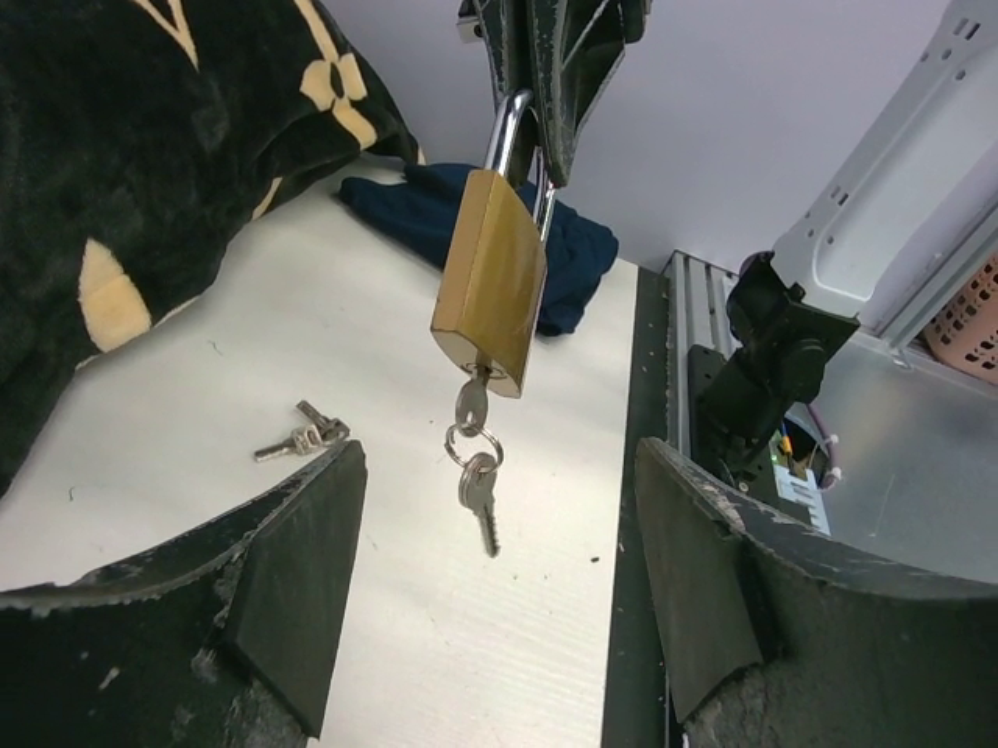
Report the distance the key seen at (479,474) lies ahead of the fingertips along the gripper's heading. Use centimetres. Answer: 2.0 centimeters
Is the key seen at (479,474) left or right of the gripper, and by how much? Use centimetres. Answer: left by 0.7 centimeters
